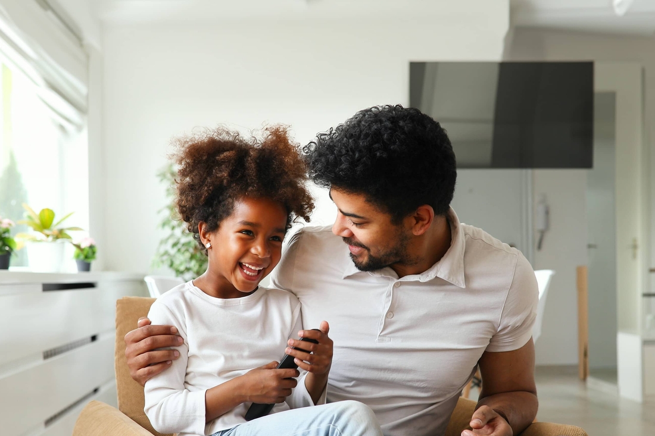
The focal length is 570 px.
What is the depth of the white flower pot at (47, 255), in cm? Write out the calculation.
Edges: (27, 257), (63, 257)
Actual size ≈ 19.6 cm
Size in pixels = 63 - 27 = 36 px
Distance = focal length × actual size / size in pixels = 570 × 19.6 / 36 = 310.3 cm
